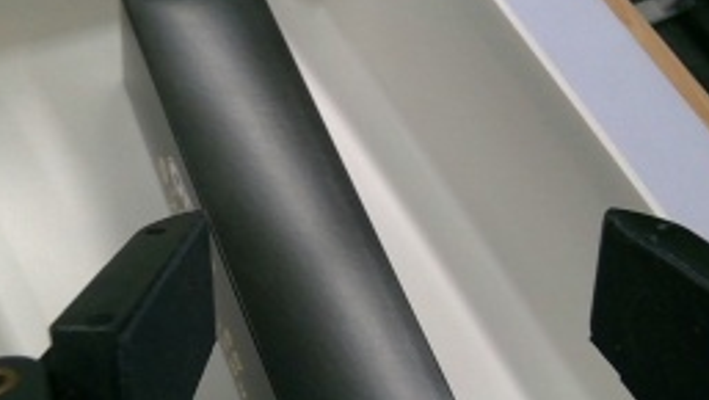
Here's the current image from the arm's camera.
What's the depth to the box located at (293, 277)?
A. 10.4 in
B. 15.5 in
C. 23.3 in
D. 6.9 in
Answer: D.
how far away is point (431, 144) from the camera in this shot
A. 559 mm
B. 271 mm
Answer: B.
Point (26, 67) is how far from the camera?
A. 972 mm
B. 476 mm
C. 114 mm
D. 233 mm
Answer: D.
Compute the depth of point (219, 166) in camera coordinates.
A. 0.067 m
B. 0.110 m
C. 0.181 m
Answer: C.
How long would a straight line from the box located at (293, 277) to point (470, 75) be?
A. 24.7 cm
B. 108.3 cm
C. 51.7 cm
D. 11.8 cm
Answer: D.
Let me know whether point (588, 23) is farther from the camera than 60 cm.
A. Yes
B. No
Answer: B.
